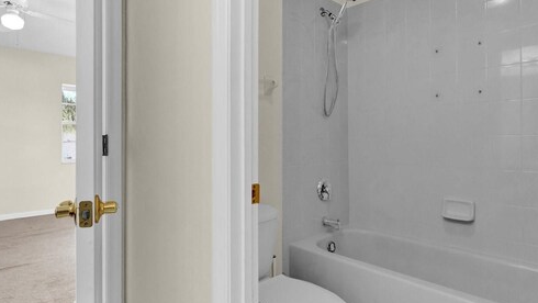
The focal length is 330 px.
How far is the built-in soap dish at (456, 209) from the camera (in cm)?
210.0
